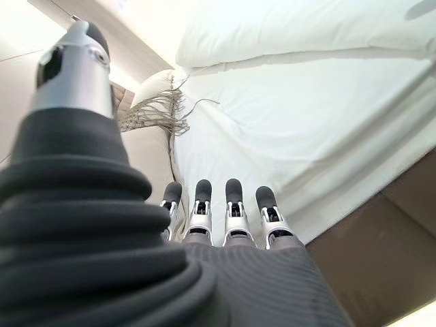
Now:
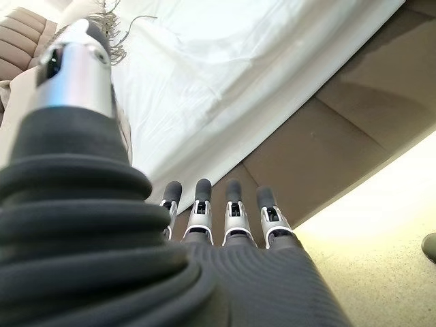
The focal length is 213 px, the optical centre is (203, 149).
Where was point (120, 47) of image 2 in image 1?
[184, 121]
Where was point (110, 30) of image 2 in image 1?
[176, 104]
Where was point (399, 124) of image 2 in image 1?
out of view
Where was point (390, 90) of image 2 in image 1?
out of view
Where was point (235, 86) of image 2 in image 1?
[295, 180]
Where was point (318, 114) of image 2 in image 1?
[388, 216]
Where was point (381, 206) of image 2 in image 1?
out of view
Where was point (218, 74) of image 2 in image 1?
[278, 168]
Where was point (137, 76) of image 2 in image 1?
[199, 151]
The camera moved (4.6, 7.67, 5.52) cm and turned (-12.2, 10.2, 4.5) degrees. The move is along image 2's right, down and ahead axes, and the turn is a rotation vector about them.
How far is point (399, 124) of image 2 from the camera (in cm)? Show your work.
In image 1: out of view, so can't triangulate
Estimated depth ≈ 36.2 cm
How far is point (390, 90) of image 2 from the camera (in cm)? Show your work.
In image 1: out of view, so can't triangulate
Estimated depth ≈ 37.8 cm
